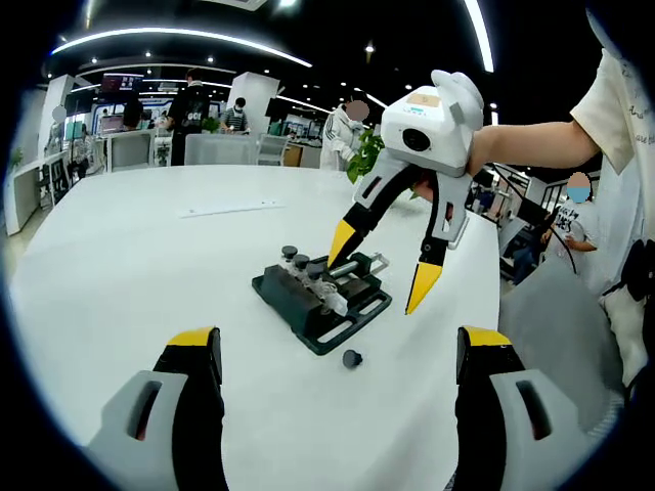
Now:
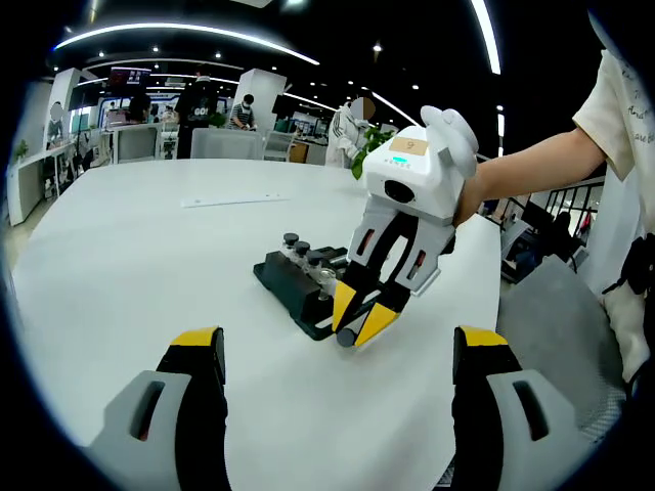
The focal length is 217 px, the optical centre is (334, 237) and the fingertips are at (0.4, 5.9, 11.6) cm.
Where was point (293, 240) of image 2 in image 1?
[292, 254]
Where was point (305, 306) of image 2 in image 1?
[307, 321]
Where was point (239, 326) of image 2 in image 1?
[239, 340]
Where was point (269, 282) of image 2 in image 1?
[269, 297]
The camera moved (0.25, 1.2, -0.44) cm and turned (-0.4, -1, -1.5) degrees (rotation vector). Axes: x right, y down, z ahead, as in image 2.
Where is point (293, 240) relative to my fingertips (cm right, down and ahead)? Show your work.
Match in image 1: (292, 254)
Lens distortion: small
With the camera's turn undone = (292, 254) rotated by (0.4, 1, 1.5) degrees = (296, 251)
Disparity in y = 251 − 240 = 11 px
Pixels from centre = 251 − 237 = 14 px
Depth = (focal length × move down − pixels from centre × move ahead) ÷ disparity = (217 × 1.2 − 14 × (-0.44)) ÷ 11 = (260.4 − (-6.16)) ÷ 11 = 266.56 ÷ 11 = 24.2 cm
Right of the camera = (x − centre x) × depth ÷ focal length = (293 − 334) × 24.2 ÷ 217 = -4.6 cm
Down from the camera = (y − centre y) × depth ÷ focal length = (240 − 237) × 24.2 ÷ 217 = 0.3 cm
From the fingertips = (right, down, depth) − fingertips = (-4.6, 0.3, 24.2) − (0.4, 5.9, 11.6) = (-5.0, -5.6, 12.6) cm
Would closing now pinch that exact spot? no
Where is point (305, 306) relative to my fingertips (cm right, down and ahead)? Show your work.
Match in image 1: (307, 321)
Lens distortion: too large to triangulate
Depth by eye ≈ 20.8 cm
Right of the camera ≈ -3.0 cm
Down from the camera ≈ 7.0 cm
From the fingertips = (right, down, depth) − fingertips = (-3.0, 7.0, 20.8) − (0.4, 5.9, 11.6) = (-3.4, 1.1, 9.2) cm
Would closing now pinch that exact spot? no
